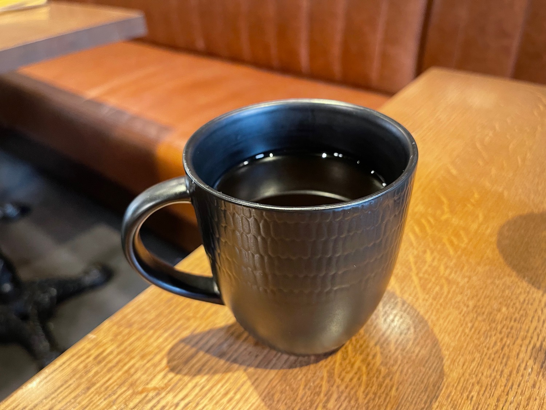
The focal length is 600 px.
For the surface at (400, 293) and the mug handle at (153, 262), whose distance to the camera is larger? the surface at (400, 293)
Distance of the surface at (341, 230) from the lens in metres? roughly 0.201 meters
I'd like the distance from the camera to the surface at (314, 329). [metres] roughly 0.235 meters
